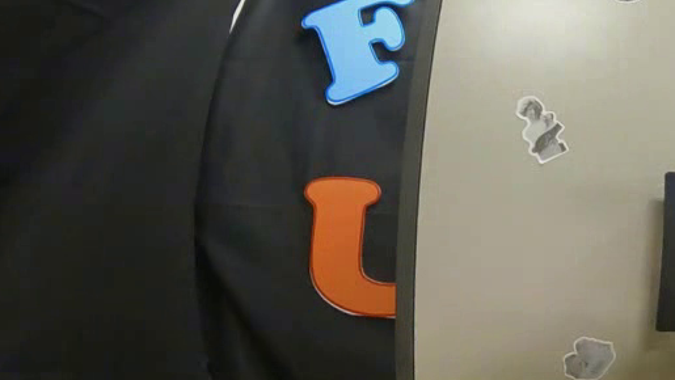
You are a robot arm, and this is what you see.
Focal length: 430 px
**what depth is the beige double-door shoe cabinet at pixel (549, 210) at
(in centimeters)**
Around 29.4 cm

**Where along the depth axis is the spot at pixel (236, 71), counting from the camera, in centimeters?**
Around 88.2 cm

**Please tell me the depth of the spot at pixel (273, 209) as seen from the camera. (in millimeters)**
Around 826 mm

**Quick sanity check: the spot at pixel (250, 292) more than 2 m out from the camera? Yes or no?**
No

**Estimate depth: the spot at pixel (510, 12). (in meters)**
Around 0.327 m

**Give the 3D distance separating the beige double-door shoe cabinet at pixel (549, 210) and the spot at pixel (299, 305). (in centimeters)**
Around 59.8 cm

